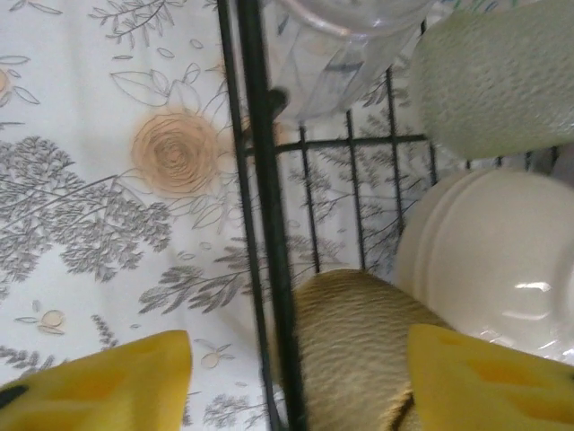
> What is the distance between the camera and the cream bowl located at <493, 259>? Reply in plain English.
The depth is 0.145m.
> how far away is the spot at <279, 332> from the camera in this shot
Reply in plain English.
The spot at <279, 332> sits about 0.066m away.
> between the spot at <52, 330> and the spot at <427, 341> which is further from camera
Reply in plain English.
the spot at <52, 330>
> What's the straight distance from the cream bowl located at <493, 259> over to the spot at <52, 330>? Reply in plain English.
Roughly 0.192m in a straight line.
> Looking at this photo, what's the depth of the spot at <236, 366>? Reply in plain English.
0.180m or so.
